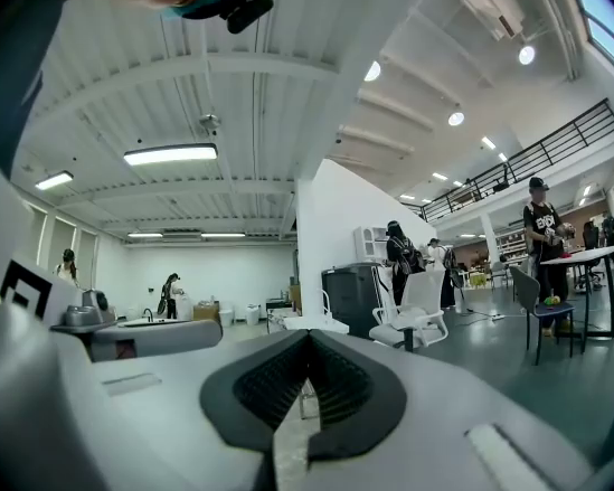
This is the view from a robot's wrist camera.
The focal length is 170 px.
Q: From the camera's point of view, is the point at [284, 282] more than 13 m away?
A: No.
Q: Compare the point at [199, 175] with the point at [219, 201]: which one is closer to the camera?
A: The point at [199, 175].
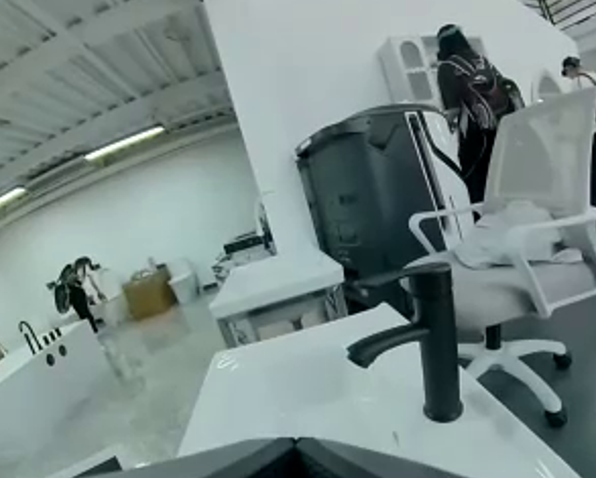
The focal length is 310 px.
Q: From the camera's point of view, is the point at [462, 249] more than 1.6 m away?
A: No.
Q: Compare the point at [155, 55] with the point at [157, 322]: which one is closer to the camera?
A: The point at [155, 55].
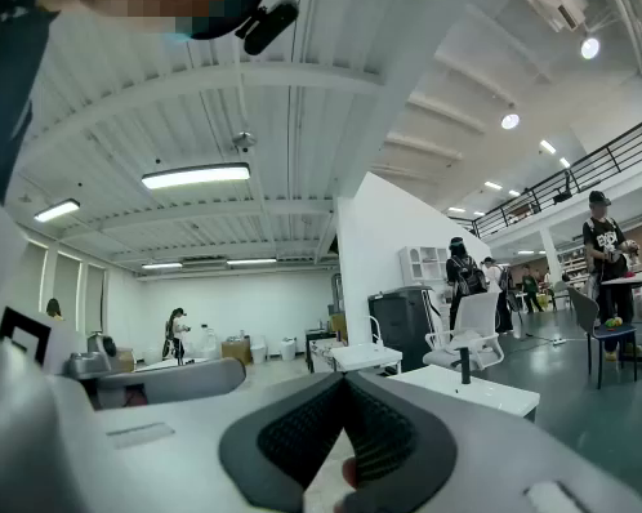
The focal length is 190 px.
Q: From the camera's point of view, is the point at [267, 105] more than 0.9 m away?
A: Yes.
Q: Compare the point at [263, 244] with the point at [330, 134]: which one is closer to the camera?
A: The point at [330, 134].
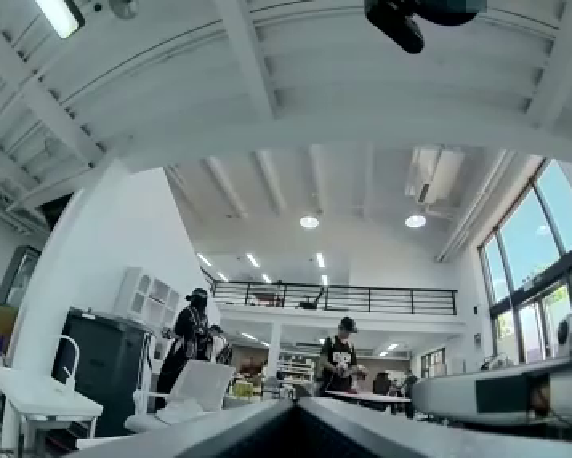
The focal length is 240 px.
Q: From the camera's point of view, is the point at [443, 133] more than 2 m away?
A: No.
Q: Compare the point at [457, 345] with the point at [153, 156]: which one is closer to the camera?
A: The point at [153, 156].
